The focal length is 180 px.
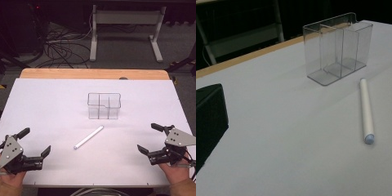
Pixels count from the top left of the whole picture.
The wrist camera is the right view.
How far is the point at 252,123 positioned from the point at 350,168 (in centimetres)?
15.5

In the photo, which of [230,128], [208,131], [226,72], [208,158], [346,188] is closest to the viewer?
[208,131]

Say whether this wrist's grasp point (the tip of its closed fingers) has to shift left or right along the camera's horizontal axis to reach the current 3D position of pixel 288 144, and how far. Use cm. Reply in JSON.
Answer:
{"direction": "left", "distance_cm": 2.1}

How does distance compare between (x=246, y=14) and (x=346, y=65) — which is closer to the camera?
(x=346, y=65)

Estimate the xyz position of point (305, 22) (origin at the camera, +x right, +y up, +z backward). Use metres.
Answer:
(0.173, 1.101, -2.563)

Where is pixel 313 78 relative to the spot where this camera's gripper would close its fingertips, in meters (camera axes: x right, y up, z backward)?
(0.027, 0.046, -0.250)

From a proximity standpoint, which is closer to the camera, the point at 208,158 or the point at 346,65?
the point at 208,158

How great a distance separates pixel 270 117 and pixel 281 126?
0.030 meters

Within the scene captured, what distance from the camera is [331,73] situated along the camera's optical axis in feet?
1.140

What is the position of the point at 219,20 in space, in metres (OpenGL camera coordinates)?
(-0.715, 0.748, -1.702)

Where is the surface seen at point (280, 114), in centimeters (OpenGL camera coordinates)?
(-2.1, -2.7, -28.4)

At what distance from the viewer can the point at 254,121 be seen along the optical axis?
0.277m

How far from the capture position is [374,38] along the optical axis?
20.59 inches

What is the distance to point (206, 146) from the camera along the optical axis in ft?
0.243

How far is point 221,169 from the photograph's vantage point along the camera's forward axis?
21.3cm

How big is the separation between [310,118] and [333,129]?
4.1cm

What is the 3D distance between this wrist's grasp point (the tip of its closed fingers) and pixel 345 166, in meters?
0.117

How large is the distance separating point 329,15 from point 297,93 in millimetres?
1451

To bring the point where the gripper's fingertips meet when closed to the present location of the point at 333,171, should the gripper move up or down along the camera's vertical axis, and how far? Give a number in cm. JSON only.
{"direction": "down", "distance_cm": 7.4}

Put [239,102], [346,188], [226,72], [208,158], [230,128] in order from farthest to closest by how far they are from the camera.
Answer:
[226,72], [239,102], [230,128], [208,158], [346,188]

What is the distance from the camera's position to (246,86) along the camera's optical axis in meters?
0.374

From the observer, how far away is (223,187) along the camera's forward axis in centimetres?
19.3

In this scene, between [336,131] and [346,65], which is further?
[346,65]

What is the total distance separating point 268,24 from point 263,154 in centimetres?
193.4

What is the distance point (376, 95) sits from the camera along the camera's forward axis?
295 mm

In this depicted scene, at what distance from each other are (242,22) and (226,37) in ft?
0.732

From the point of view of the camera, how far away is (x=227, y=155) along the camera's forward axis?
9.03 inches
